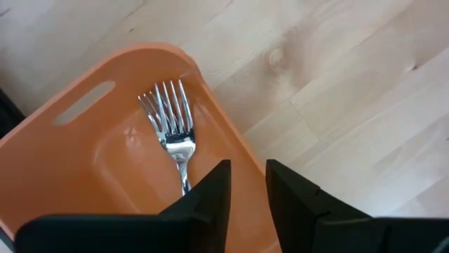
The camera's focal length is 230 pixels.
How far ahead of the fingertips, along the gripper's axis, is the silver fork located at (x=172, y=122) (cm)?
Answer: 8.7 centimeters in the pointing direction.
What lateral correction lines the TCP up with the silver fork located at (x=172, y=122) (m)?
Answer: That's 0.056 meters left.
